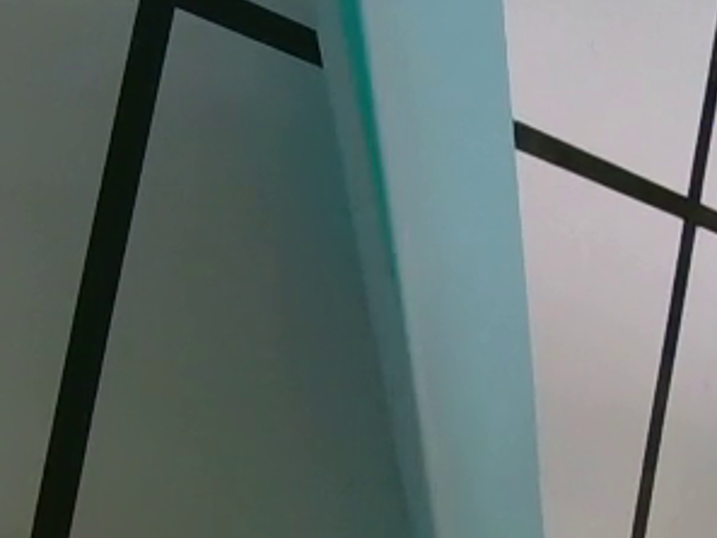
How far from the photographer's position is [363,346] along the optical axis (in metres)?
0.123

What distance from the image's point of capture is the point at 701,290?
16.6 centimetres

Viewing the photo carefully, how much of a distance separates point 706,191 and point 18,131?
0.117 m

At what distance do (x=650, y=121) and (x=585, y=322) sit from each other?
0.117ft

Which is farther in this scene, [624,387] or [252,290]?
[624,387]

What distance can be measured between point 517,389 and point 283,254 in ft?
0.146

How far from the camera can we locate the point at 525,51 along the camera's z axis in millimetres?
138

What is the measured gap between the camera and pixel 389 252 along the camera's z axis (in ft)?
0.408

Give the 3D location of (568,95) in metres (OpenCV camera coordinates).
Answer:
(0.032, -0.026, 0.144)

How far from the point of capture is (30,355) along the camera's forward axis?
9.9 centimetres

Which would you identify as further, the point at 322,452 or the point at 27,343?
the point at 322,452

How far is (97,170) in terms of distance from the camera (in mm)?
103

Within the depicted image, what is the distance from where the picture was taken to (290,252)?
0.117 m

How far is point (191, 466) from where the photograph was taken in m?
0.110

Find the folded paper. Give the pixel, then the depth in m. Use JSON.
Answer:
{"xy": [438, 225], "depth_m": 0.129}

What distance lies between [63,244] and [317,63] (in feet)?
0.124

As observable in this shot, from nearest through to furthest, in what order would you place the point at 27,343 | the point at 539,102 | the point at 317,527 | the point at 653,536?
the point at 27,343 < the point at 317,527 < the point at 539,102 < the point at 653,536

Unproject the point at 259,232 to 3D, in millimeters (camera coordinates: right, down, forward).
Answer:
(-11, -4, 114)
